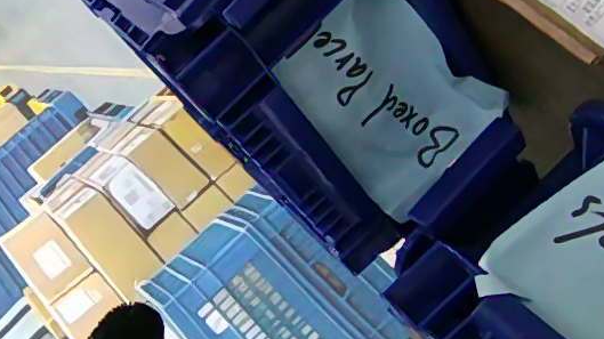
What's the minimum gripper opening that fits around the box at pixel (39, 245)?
57 millimeters
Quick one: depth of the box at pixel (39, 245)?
610 millimeters
